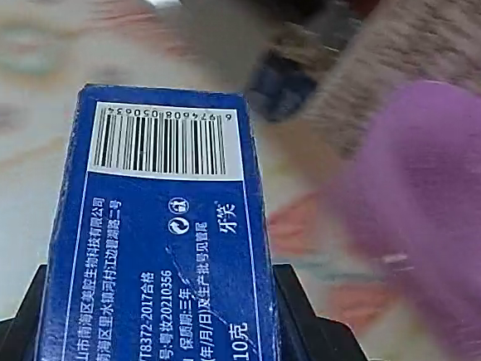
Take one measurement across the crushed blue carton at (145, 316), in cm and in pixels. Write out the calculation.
True size ≈ 4.4 cm
Endpoints: (41, 311), (277, 324)
Apparent size = sqrt((277 - 41)^2 + (324 - 311)^2) = 236 px
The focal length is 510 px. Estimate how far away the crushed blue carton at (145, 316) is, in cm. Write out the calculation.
Depth = focal length * true size / apparent size = 510 * 4.4 / 236 = 9.5 cm
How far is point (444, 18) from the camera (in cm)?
53.5
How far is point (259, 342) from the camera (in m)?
0.09
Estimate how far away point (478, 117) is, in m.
0.37
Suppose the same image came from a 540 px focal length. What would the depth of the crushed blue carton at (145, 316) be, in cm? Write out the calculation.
Depth = focal length * true size / apparent size = 540 * 4.4 / 236 = 10.1 cm
